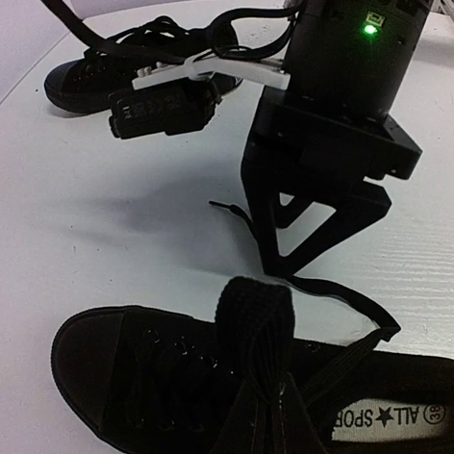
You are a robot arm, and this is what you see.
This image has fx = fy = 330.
- end effector lateral offset to the shoe seen at (161, 382): 5 centimeters to the left
